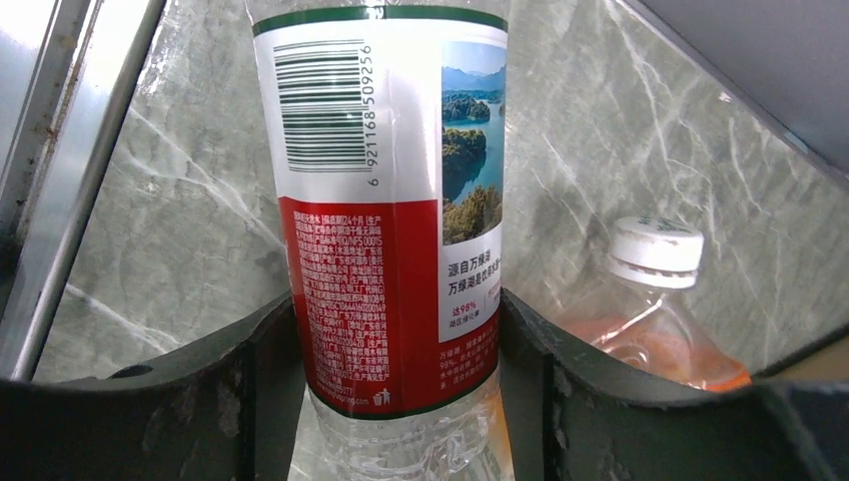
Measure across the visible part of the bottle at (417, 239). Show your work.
Actual size ≈ 5.3 cm
Endpoints: (284, 239), (501, 239)
Apparent size = 501 - 284 = 217 px
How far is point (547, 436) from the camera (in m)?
0.086
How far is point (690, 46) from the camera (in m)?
0.180
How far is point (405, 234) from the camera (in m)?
0.093
